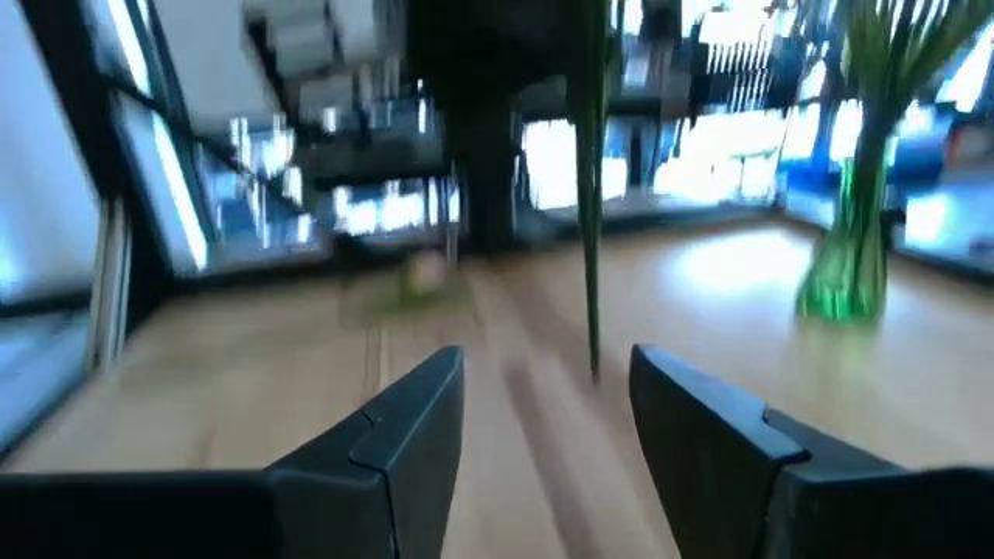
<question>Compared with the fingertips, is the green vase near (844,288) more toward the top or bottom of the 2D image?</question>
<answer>top</answer>
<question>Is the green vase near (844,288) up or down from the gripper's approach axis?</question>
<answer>down</answer>
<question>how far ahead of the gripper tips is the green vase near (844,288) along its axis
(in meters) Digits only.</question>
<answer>0.273</answer>
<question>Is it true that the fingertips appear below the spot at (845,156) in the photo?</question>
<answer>yes</answer>
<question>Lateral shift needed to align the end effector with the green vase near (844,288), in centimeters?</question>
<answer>right 25.5</answer>
